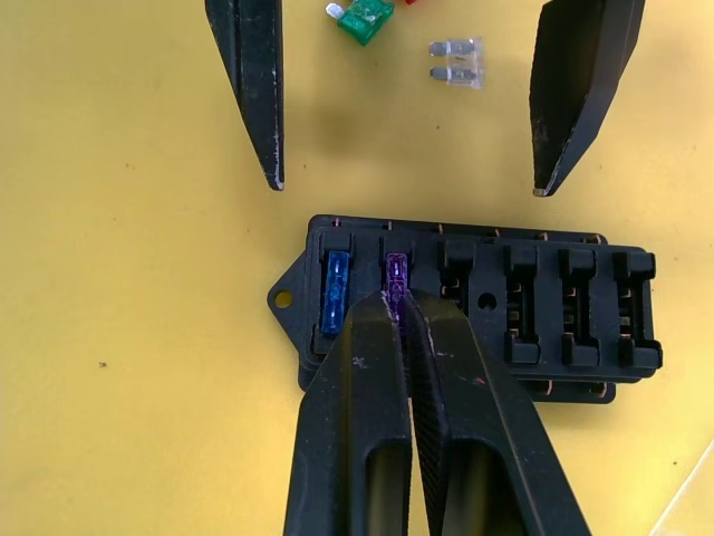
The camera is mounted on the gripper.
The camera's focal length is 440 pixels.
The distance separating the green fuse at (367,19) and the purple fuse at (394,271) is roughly 90 millimetres.
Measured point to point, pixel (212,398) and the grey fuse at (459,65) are 134 millimetres apart.
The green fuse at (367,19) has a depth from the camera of 148 millimetres.
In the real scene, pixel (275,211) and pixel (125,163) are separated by 49 millimetres, point to point.
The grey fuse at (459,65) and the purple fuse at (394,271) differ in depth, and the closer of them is the purple fuse.
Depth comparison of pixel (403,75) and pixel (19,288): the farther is pixel (403,75).
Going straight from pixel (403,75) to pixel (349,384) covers 121 millimetres.
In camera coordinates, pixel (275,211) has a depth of 136 millimetres.
